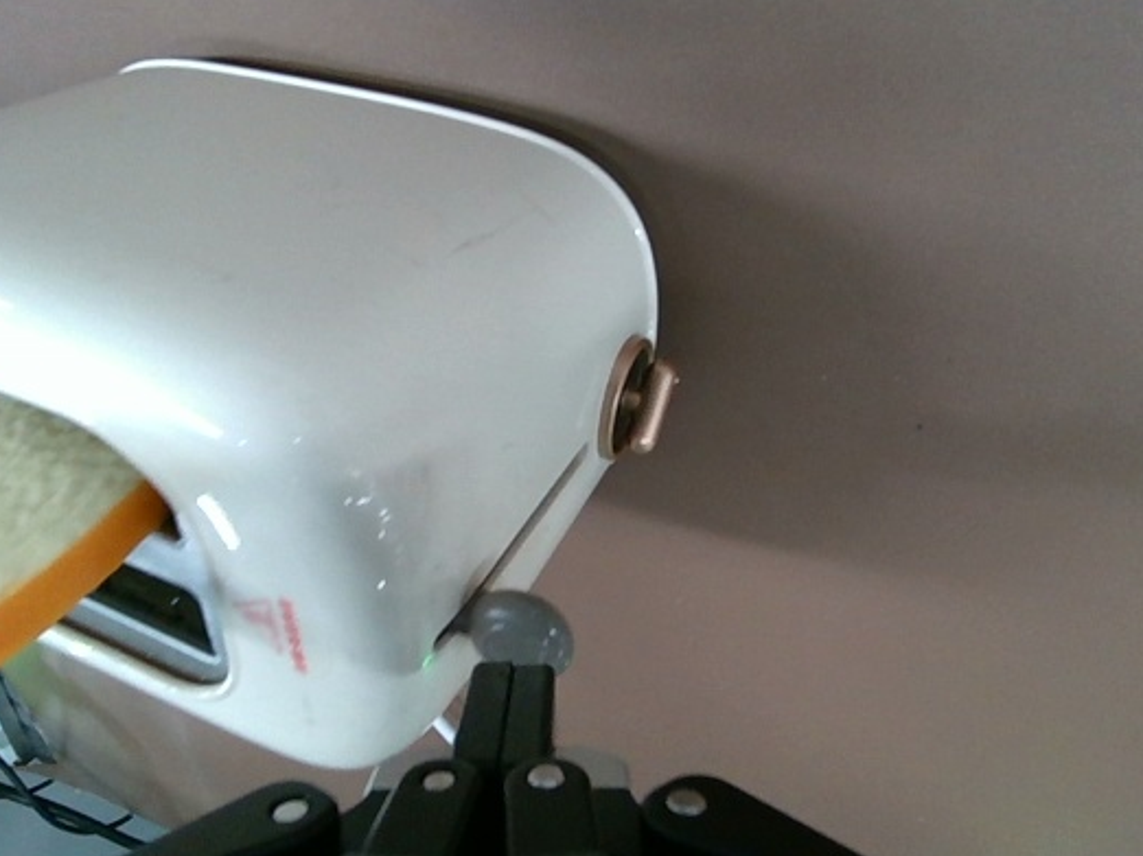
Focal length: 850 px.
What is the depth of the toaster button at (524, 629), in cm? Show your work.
Physical span ≈ 2.2 cm
Edge pixels: (472, 622), (572, 636)
Span in pixels = √((572 − 472)² + (636 − 622)²) = 101 px
Distance = focal length × physical span ÷ span in pixels = 850 × 2.2 ÷ 101 = 18.5 cm
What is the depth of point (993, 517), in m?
0.280
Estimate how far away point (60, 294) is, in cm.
16.8
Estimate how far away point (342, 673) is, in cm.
18.0
